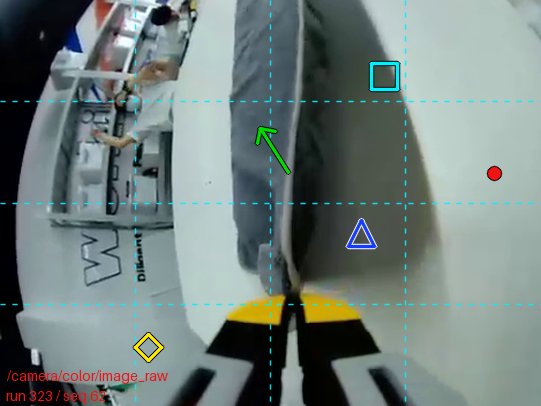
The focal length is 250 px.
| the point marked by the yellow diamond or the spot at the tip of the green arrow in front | the spot at the tip of the green arrow |
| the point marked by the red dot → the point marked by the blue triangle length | 0.130 m |
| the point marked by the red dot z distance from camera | 0.109 m |
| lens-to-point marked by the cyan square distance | 0.181 m |
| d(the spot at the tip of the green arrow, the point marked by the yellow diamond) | 2.618 m |
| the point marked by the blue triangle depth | 0.213 m |
